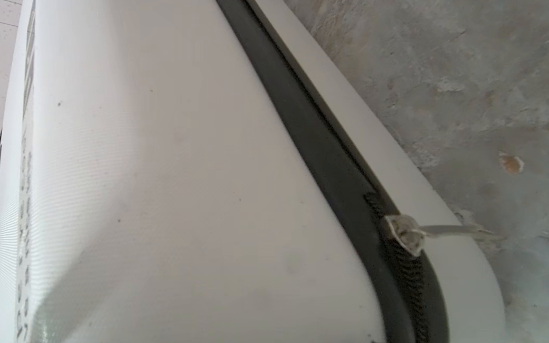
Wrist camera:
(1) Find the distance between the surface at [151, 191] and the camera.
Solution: 96 mm
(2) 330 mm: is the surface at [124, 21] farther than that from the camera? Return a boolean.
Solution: false
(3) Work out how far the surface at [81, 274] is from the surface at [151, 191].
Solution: 28 mm
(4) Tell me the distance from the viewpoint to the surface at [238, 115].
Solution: 130 mm
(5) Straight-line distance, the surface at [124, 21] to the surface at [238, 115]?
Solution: 62 mm
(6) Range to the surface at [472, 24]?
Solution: 228 mm
